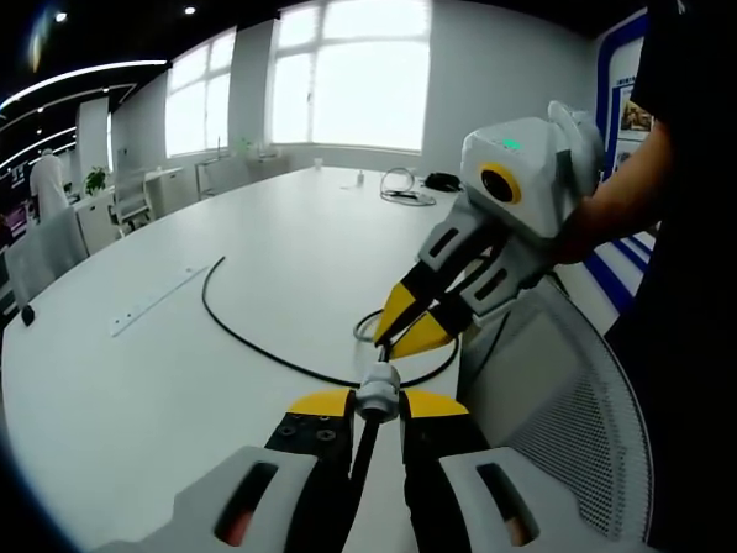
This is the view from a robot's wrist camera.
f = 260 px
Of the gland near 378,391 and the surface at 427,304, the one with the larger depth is the surface at 427,304.
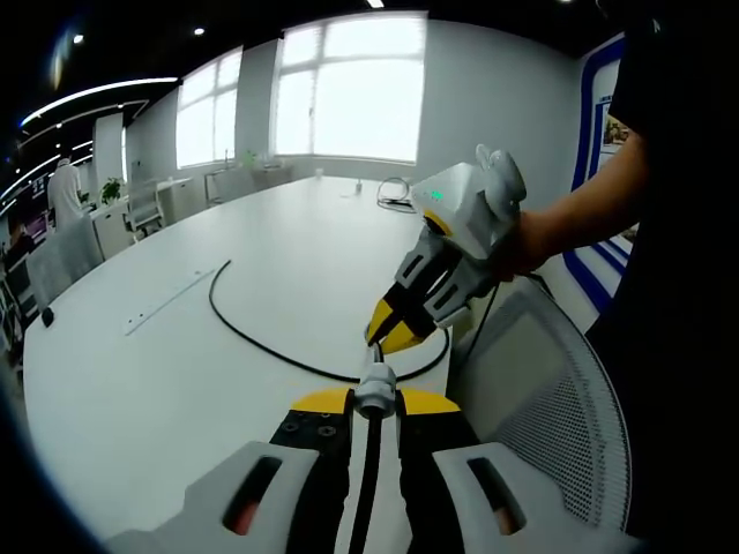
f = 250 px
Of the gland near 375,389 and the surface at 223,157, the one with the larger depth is the surface at 223,157.
